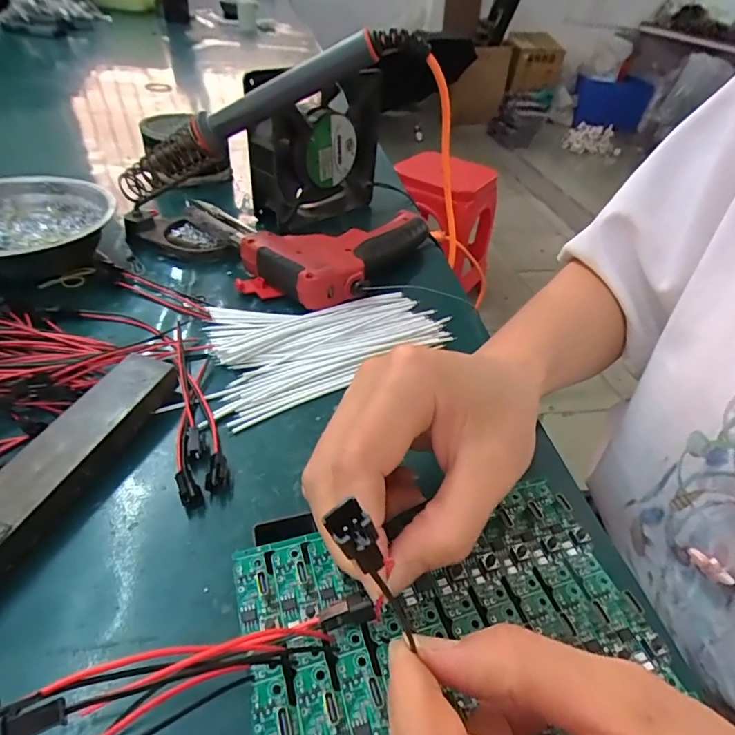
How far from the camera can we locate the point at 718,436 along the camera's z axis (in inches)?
8.14

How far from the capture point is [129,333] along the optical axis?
1.032ft

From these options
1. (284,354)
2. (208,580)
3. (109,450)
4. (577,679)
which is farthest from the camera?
(284,354)

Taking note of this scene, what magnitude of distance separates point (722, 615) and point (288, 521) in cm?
19.1

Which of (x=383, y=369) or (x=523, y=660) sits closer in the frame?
(x=523, y=660)

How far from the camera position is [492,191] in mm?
1482

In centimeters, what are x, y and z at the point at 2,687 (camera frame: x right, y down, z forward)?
(-12.7, 11.1, 16.6)

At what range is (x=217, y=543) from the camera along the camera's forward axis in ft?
0.689

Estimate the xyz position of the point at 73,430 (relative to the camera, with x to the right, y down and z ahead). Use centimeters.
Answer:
(-13.9, 3.0, 22.7)

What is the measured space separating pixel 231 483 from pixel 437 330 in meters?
0.173

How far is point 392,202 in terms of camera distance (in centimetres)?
50.9

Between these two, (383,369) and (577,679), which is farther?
(383,369)

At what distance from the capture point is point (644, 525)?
25.3 cm

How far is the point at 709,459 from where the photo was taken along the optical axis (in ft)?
0.691

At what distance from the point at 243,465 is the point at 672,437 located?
0.213 m

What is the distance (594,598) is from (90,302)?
34.0 cm

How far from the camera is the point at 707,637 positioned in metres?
0.212

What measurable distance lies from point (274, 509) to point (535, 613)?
11.9 centimetres

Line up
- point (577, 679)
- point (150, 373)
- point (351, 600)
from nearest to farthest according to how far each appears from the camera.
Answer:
point (577, 679) < point (351, 600) < point (150, 373)

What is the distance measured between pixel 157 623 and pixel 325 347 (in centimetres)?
17.3

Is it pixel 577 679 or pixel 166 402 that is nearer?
pixel 577 679

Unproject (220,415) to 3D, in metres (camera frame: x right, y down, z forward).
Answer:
(-0.081, 0.026, 0.261)

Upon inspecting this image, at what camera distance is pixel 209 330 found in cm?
31.7
